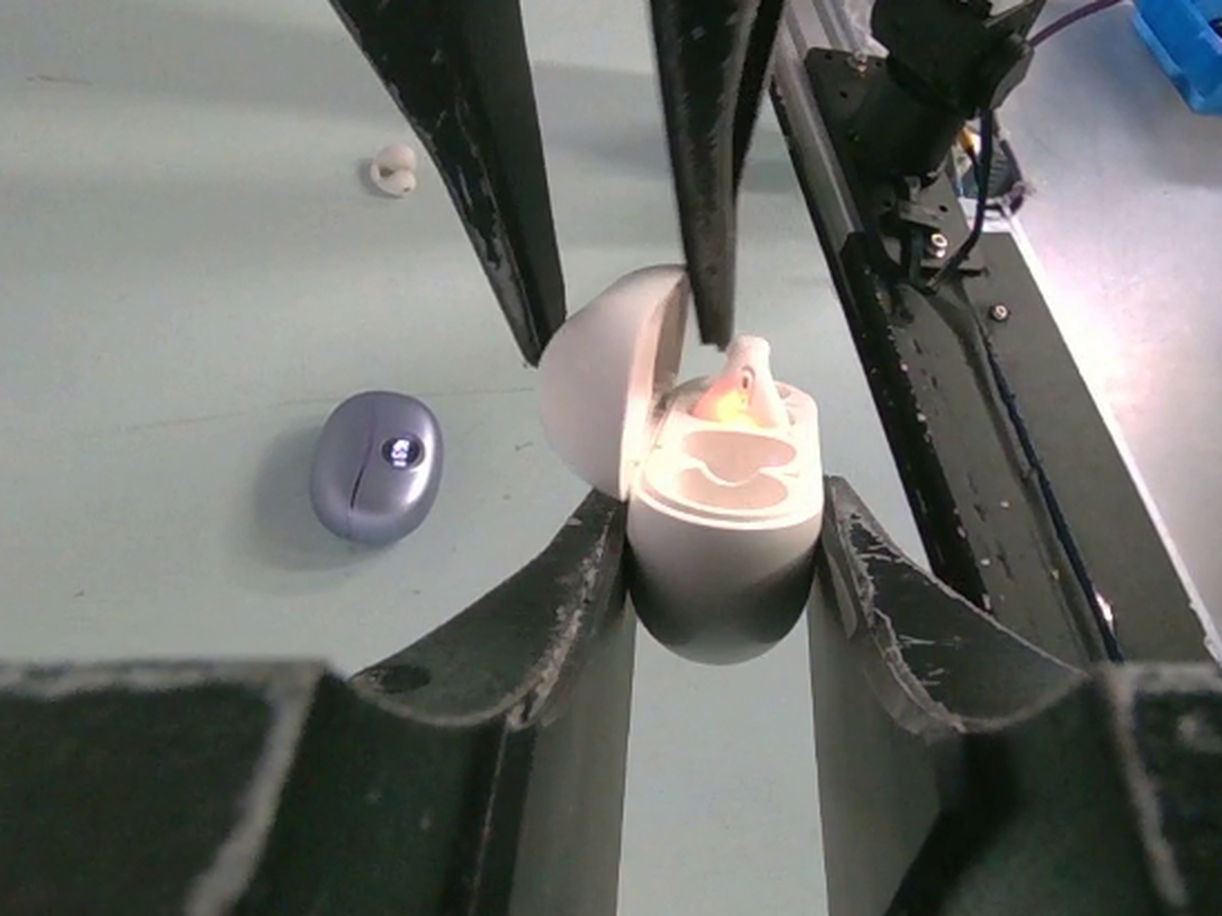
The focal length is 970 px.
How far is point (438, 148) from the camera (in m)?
0.137
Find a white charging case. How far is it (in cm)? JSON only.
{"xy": [718, 481], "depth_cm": 11.6}
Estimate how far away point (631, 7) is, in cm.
64.3
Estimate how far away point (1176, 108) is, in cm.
79.8
